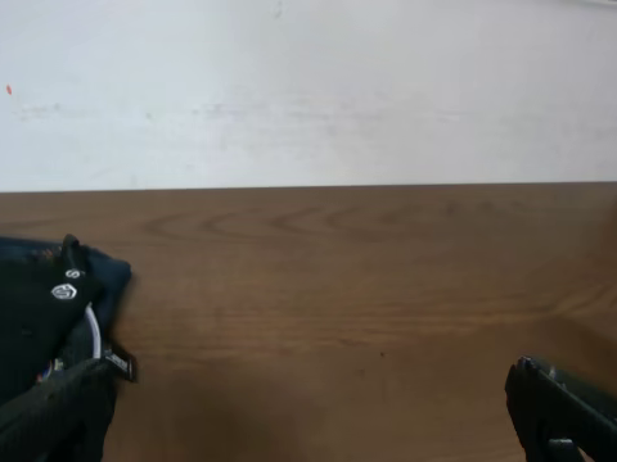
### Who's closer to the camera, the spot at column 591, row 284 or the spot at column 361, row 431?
The spot at column 361, row 431

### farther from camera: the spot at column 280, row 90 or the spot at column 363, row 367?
The spot at column 280, row 90

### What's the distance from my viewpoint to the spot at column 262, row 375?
47.3 cm

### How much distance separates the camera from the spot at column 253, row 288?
57.0 cm

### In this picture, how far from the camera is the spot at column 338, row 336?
52.7 cm

